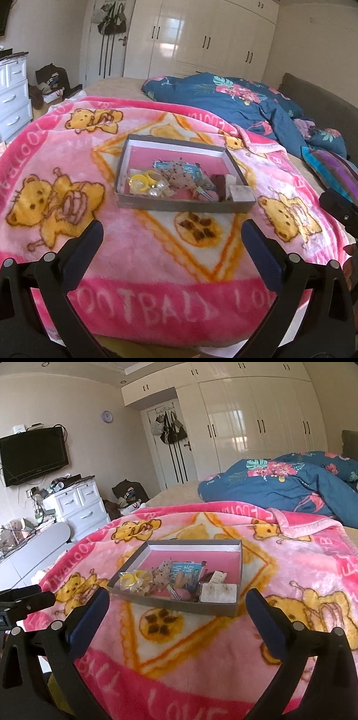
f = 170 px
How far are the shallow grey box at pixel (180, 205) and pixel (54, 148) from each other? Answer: around 36.6 centimeters
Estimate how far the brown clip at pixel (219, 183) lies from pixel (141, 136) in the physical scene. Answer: around 24.5 centimeters
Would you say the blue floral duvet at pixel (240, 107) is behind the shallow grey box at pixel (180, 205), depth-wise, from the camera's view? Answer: yes
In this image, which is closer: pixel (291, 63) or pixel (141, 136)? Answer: pixel (141, 136)
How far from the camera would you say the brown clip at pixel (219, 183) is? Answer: around 39.5 centimeters
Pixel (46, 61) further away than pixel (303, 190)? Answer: yes
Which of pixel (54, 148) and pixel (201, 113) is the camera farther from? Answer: pixel (201, 113)
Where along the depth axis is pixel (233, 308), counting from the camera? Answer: around 19.7 centimeters
